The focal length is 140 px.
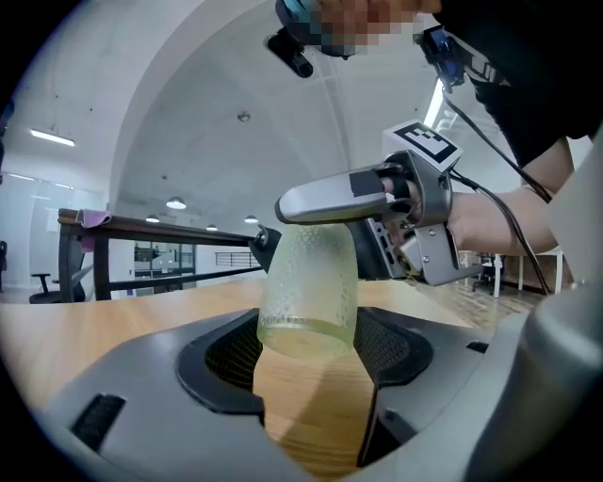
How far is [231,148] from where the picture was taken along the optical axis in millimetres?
2769

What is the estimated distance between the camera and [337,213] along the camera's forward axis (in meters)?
0.096

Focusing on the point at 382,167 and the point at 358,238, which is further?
the point at 358,238

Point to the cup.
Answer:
(308, 281)

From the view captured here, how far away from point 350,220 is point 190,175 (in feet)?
16.215

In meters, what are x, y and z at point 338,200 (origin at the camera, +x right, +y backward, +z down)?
(0.023, -0.093, -0.027)

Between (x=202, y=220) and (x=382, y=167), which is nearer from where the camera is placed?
(x=382, y=167)

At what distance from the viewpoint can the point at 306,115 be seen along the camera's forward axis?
2237mm

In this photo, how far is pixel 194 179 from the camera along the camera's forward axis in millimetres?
3467

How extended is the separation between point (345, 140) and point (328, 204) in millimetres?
3679

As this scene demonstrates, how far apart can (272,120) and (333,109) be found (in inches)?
46.27

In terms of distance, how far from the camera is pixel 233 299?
15.14 inches

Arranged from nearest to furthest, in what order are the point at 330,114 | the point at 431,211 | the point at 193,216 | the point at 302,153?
the point at 431,211 → the point at 330,114 → the point at 302,153 → the point at 193,216

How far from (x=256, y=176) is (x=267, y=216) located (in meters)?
1.832

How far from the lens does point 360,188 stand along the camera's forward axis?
9.4cm

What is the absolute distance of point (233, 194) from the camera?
475.0 centimetres

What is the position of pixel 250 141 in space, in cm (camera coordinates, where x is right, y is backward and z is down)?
(-122.8, -271.7, -222.0)

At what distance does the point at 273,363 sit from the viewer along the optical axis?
0.468 ft
